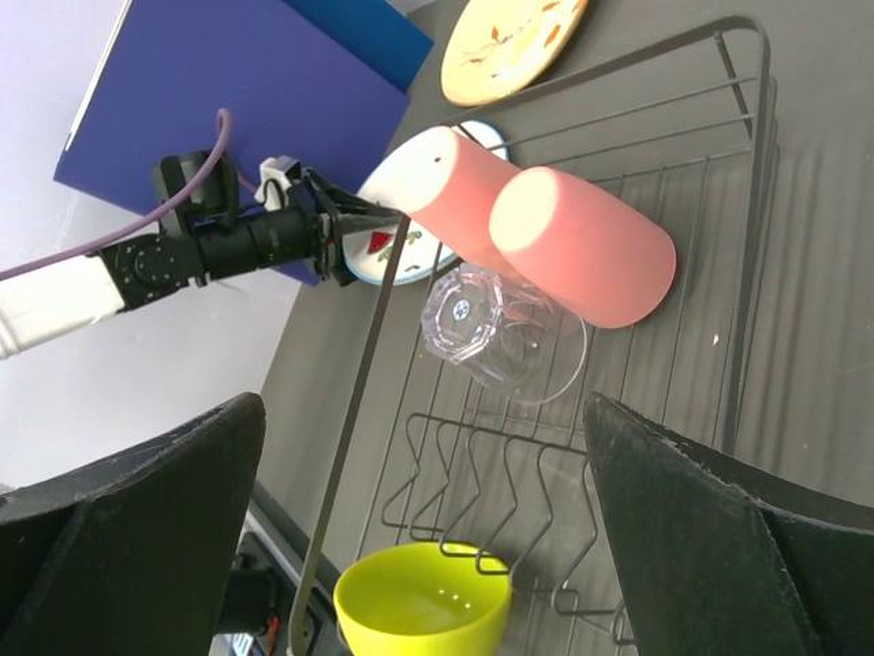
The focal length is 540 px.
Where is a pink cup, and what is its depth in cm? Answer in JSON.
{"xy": [568, 235], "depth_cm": 28.9}
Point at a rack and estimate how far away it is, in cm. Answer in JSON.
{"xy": [486, 472], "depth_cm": 42.7}
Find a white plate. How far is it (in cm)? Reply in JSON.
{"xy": [365, 260], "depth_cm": 58.3}
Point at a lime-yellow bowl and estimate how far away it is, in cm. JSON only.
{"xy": [411, 600], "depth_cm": 36.8}
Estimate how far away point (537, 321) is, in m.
0.349
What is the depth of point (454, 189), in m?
0.329
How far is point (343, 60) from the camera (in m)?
0.643
